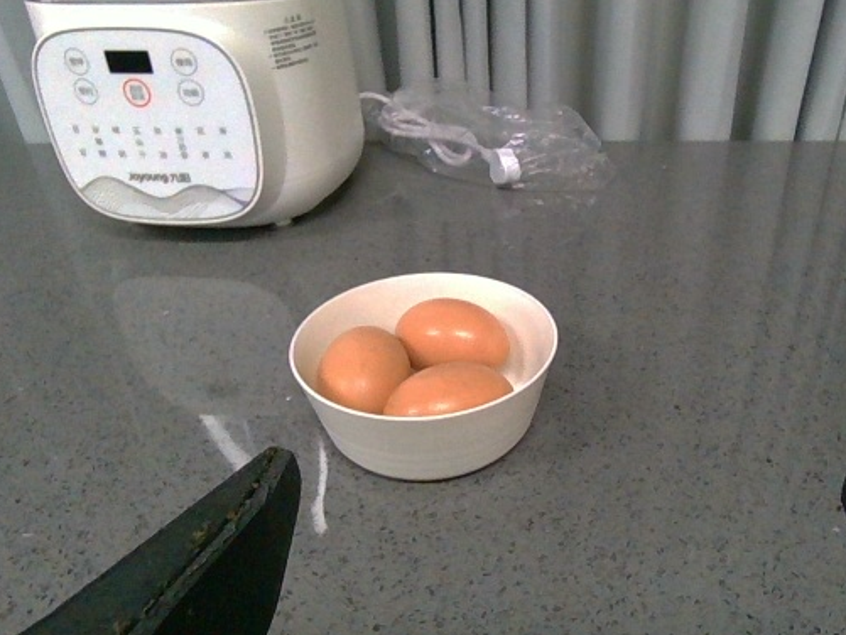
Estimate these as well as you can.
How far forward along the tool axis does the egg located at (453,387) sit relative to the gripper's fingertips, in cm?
15 cm.
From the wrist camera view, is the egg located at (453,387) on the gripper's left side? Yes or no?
Yes.
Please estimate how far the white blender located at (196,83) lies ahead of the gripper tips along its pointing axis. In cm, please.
37 cm.
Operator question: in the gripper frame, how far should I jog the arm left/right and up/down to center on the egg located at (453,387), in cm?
3 cm to the left, 9 cm down.
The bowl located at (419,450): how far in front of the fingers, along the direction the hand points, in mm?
128 mm.
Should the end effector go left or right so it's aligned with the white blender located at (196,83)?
Left.
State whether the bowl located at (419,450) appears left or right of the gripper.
Left.
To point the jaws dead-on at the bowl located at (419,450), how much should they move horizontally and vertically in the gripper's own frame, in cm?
4 cm to the left, 11 cm down.
